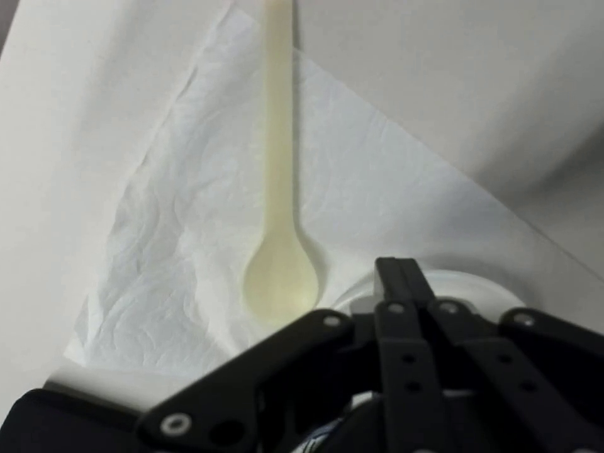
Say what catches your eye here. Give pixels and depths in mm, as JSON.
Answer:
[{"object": "napkin", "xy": [174, 264], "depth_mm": 217}, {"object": "pale spoon", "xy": [280, 276], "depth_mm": 220}]

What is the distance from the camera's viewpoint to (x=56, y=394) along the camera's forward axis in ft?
0.882

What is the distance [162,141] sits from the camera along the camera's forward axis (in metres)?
0.185

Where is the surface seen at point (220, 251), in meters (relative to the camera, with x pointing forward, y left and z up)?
(0.215, 0.038, -0.012)

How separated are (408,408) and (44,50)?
169 mm

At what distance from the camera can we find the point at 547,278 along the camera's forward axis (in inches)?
8.93

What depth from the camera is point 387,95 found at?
0.575ft

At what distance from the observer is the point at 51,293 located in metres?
0.232

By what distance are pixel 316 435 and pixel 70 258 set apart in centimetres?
15.9

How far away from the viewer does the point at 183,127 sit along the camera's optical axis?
18.2 centimetres

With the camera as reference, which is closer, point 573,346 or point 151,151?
point 573,346

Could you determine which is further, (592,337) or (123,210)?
(123,210)

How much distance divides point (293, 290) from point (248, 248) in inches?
1.23

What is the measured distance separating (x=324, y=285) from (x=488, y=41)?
12.7cm

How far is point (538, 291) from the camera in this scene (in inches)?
9.11

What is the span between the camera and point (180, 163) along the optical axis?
190mm

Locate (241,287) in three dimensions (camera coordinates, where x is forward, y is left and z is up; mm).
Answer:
(226, 29, -30)

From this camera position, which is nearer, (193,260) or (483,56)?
(483,56)
